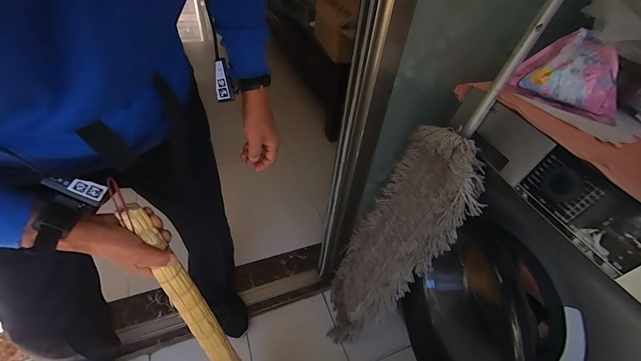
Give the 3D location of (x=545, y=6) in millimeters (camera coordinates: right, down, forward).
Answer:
(358, -276, 454)

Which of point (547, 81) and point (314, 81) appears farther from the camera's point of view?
point (314, 81)

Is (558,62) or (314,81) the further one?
(314,81)

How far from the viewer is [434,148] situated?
598mm

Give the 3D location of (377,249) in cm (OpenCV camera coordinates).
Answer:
(16.4, 19.6, 81.6)

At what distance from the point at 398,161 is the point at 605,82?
408 mm

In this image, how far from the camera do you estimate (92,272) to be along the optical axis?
0.614 m

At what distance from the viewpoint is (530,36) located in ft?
1.569

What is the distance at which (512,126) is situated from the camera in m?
0.529

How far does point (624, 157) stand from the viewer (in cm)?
47.7

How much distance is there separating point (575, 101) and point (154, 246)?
2.564 ft

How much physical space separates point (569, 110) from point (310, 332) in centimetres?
98.4

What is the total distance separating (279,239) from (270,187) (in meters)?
0.251

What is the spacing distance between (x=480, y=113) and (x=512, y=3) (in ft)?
0.679

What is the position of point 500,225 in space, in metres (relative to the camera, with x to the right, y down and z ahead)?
(0.355, 0.088, 0.564)

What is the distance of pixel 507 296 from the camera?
23.60 inches

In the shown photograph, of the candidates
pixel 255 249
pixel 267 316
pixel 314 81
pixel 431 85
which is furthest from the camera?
pixel 314 81

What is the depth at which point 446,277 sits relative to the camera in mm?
759

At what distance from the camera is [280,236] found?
3.982ft

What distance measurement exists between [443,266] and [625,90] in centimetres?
51.5

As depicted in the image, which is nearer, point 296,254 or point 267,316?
point 267,316

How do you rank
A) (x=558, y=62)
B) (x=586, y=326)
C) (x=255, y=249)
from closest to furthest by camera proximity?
(x=586, y=326), (x=558, y=62), (x=255, y=249)

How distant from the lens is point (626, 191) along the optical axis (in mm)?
398
